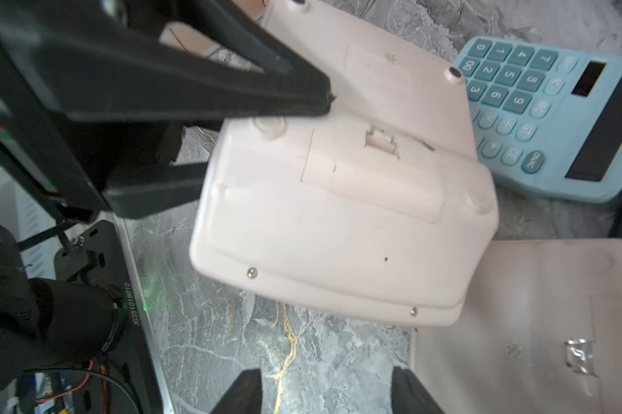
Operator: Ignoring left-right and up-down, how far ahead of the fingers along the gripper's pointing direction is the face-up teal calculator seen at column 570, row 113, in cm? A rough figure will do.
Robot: 16 cm
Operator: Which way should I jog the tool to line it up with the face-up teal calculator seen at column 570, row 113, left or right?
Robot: right
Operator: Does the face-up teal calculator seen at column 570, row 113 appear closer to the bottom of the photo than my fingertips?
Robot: no
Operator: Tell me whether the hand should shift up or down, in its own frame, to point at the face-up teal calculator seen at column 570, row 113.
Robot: up
